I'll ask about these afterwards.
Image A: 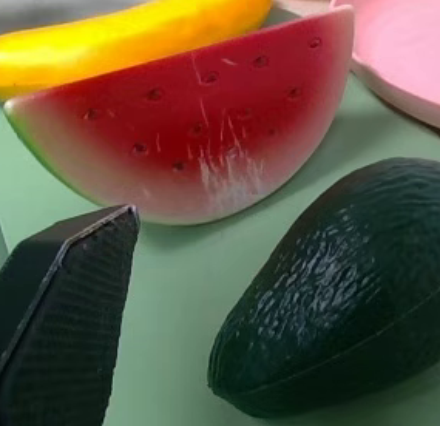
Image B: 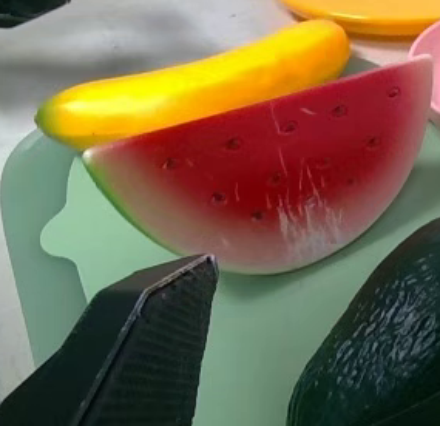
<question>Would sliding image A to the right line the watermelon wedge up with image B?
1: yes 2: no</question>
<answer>1</answer>
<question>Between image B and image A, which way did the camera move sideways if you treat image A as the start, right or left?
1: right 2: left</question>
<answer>2</answer>
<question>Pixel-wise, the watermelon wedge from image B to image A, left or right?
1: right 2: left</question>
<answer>2</answer>
